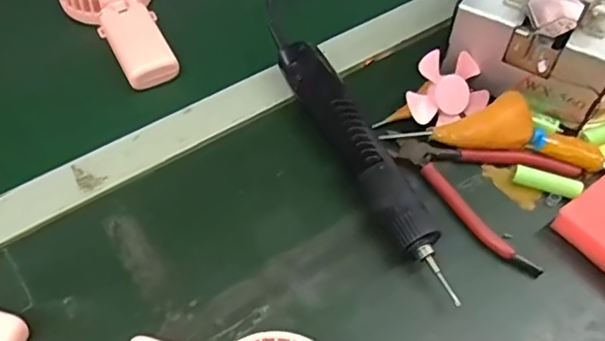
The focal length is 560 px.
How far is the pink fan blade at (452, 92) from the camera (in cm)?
45.4
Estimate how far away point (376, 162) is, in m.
0.404
